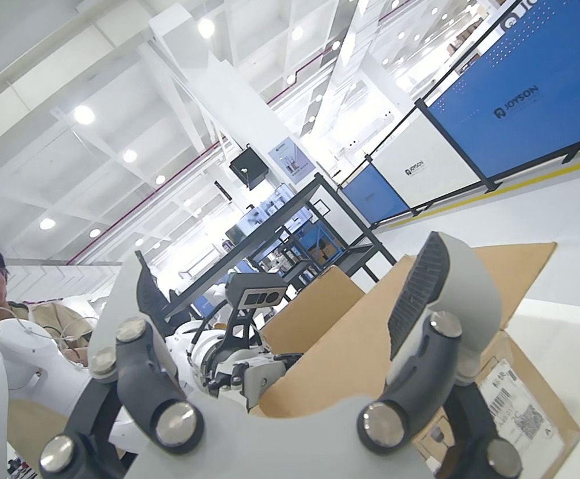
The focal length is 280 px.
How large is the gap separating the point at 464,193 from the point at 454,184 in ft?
0.677

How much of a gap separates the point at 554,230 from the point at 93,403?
82.66 inches

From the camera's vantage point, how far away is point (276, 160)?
11.828 ft

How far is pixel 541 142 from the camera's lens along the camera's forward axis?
80.29 inches

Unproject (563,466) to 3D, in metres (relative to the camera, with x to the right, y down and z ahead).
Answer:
(0.285, 0.238, 0.268)

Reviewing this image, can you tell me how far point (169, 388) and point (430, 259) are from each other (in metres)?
0.085

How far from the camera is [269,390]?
307mm

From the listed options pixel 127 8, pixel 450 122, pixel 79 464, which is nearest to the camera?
pixel 79 464

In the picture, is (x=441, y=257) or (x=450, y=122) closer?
(x=441, y=257)

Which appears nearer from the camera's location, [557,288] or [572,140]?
[557,288]

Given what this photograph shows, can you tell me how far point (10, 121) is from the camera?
3.458m

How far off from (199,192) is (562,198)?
5443 mm

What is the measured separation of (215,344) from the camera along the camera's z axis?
0.365 meters

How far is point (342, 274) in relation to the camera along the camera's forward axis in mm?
624

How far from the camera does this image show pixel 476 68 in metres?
2.035

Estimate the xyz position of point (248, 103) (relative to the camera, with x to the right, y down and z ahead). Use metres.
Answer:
(-0.631, -1.894, 3.846)

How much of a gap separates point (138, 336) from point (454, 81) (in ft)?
9.695

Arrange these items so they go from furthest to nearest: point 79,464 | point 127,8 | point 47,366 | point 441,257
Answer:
1. point 127,8
2. point 47,366
3. point 441,257
4. point 79,464

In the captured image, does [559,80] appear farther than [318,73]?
No

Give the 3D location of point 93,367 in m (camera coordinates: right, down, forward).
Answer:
(-0.054, 0.036, 0.077)

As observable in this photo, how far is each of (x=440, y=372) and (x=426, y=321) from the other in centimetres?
1.3

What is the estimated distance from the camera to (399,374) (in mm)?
71

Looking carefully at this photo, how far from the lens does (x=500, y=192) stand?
2.358 m
